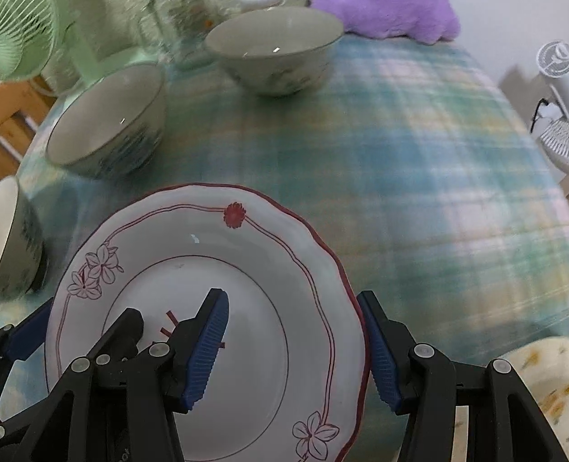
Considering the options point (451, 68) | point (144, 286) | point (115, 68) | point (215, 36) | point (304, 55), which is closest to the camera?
point (144, 286)

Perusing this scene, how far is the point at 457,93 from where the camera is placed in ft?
0.797

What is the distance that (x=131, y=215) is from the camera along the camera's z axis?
0.454ft

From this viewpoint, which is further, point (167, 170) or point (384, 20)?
point (384, 20)

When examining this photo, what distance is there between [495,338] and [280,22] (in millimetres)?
339

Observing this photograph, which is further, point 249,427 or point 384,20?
point 384,20

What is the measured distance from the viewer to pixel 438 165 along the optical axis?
203 mm

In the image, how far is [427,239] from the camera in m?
0.177

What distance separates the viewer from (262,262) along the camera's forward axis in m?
0.123

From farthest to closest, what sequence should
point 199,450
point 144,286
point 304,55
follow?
point 304,55 → point 144,286 → point 199,450

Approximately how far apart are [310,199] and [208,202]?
0.287 feet

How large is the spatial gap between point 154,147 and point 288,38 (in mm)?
173

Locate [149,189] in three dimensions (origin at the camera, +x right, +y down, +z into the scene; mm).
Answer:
(-116, -36, 219)

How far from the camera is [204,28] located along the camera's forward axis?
0.253 m

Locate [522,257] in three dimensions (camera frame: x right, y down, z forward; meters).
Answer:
(0.188, 0.022, 0.160)

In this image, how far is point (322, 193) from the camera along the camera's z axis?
200 mm

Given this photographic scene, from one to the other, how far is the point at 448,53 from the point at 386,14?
0.106 metres

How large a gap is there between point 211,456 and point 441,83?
1.255 ft

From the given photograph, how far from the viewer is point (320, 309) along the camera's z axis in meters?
0.105

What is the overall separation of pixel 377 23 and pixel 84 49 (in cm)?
40.4

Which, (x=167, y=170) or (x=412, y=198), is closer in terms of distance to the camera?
(x=412, y=198)

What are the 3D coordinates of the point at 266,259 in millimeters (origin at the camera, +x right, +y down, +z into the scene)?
(-8, 13, 122)

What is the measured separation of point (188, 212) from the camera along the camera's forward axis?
0.136 m
